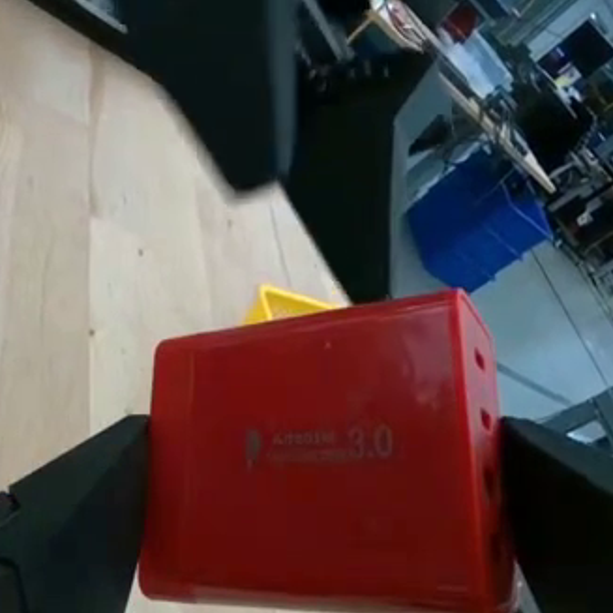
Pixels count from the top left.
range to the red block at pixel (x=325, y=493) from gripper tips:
22 millimeters
